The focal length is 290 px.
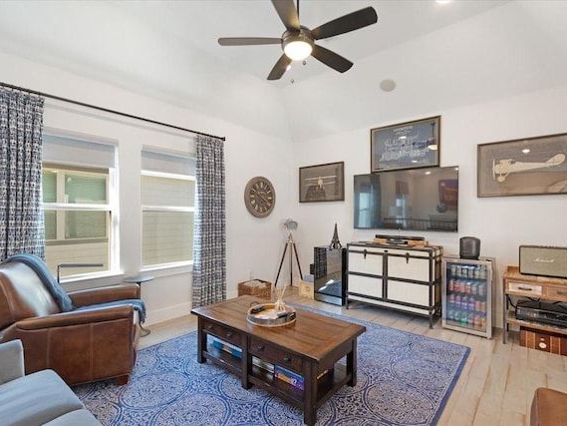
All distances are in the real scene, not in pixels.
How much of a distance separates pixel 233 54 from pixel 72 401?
3.55 m

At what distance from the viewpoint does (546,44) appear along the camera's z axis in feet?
9.06

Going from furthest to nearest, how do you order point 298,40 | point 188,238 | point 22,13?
1. point 188,238
2. point 22,13
3. point 298,40

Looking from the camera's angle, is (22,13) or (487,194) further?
(487,194)

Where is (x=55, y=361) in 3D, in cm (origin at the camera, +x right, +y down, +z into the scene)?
(-161, 105, 212)

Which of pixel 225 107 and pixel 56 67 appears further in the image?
pixel 225 107

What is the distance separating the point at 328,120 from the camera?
4.74m

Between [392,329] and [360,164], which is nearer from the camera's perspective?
[392,329]

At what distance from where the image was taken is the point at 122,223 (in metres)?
3.40

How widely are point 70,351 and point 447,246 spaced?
4107mm

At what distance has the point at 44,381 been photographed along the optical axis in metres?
1.59

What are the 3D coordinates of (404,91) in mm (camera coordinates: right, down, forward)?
(1601, -1608, 3799)

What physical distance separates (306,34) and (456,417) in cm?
287

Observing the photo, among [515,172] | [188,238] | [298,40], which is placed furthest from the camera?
[188,238]

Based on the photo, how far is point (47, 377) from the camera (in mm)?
1635

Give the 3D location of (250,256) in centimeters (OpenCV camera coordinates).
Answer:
(-53, 73, 483)

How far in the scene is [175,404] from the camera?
2.09 m

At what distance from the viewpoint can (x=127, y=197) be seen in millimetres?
3435

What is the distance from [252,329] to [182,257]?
2.30m

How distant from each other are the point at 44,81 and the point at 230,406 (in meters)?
3.33

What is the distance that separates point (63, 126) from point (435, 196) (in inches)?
171

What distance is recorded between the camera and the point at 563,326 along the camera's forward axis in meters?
2.70

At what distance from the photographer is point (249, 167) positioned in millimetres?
4795
